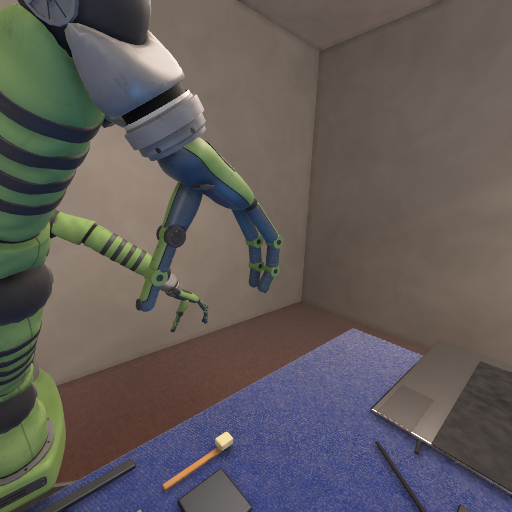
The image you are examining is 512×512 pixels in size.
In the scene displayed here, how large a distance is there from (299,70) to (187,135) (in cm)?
368.7

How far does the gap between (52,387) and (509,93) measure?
3.418 m

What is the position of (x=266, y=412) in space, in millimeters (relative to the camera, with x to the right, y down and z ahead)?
(36, 536, 959)

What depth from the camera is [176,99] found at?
0.199 meters

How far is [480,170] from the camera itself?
7.869 feet

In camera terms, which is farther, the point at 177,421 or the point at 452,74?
the point at 452,74

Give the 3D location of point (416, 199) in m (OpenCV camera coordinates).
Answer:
(1.597, -0.562, 2.790)

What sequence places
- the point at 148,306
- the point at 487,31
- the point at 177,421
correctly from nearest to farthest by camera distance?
1. the point at 148,306
2. the point at 177,421
3. the point at 487,31

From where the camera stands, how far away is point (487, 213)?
239.7cm

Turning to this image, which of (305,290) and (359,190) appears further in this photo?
(305,290)

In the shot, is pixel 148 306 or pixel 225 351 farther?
pixel 225 351

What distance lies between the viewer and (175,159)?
0.715 ft

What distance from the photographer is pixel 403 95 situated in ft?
9.090

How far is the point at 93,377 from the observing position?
7.345 feet

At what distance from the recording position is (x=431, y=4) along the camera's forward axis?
2518mm

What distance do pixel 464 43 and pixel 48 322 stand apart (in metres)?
4.002

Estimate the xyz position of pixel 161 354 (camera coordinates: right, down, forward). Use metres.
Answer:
(-0.873, 0.910, 2.591)

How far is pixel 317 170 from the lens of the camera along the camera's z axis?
11.823 feet

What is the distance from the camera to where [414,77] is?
2.683m

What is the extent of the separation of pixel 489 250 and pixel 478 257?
0.321 feet

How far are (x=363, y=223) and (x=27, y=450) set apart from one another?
10.617 ft

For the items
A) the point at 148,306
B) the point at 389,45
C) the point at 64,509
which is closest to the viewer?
the point at 148,306

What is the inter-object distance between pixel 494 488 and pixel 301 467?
49.9 cm
